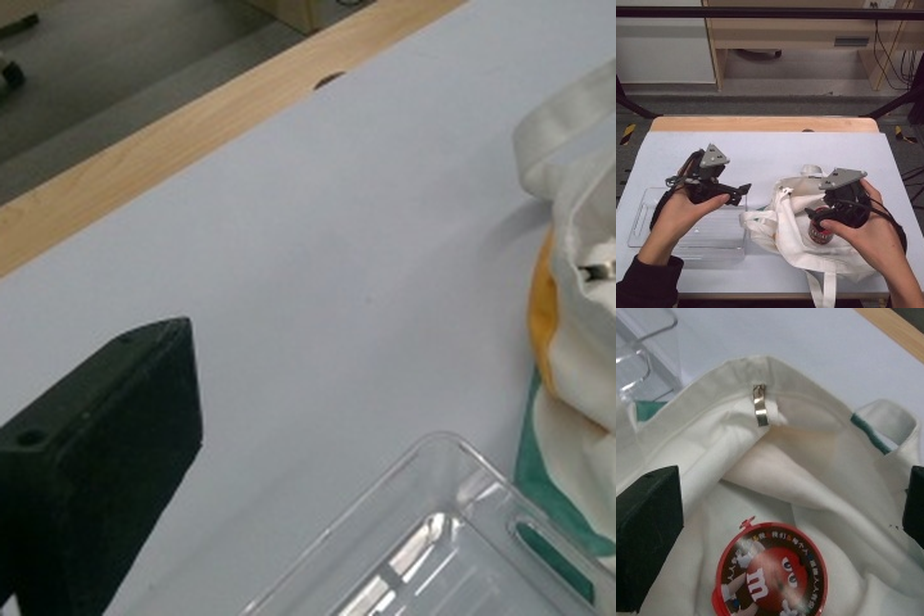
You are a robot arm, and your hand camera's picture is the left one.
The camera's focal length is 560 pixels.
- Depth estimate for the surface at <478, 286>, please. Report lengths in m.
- The camera is separated from the surface at <478, 286> by 0.298 m.
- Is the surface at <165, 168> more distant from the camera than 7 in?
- Yes
